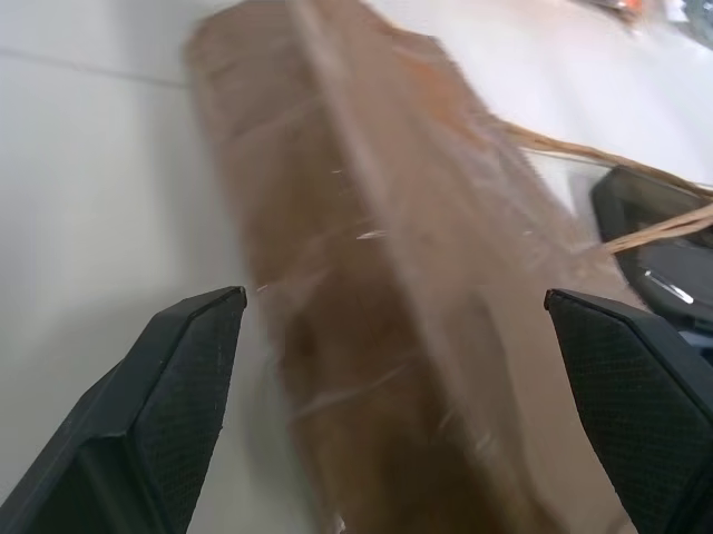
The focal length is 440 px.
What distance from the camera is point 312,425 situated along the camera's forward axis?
9.9 centimetres

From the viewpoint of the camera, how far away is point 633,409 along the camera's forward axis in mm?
71

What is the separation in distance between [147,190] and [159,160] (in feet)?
0.043

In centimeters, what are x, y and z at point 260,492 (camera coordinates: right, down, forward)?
(-2.1, 5.0, 9.7)

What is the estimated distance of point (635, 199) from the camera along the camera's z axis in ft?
0.683

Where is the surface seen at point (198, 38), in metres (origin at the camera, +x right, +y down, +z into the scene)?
(-0.058, -0.085, 0.161)

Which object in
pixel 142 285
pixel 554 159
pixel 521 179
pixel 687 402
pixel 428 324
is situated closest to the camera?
pixel 687 402

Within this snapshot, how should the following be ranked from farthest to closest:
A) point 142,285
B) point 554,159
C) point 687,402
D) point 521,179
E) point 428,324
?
point 554,159, point 521,179, point 142,285, point 428,324, point 687,402

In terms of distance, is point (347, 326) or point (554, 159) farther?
point (554, 159)

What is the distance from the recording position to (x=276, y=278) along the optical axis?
0.372 feet

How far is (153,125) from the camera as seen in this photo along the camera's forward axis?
15.3 centimetres

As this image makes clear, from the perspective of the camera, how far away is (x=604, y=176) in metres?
0.214

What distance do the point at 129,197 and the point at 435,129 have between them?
4.04 inches

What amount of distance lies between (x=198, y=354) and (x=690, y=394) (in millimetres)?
75

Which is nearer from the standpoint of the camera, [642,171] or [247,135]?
[247,135]

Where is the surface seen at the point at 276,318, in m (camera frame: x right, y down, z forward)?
(-0.020, 0.013, 0.110)

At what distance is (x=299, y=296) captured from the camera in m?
0.108

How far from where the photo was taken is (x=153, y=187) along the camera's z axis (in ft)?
0.460

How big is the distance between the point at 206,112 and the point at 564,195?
16.3 cm

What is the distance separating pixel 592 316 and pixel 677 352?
18 millimetres

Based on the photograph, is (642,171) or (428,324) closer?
(428,324)

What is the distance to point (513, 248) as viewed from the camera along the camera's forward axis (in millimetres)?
138

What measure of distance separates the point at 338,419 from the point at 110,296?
0.236 feet
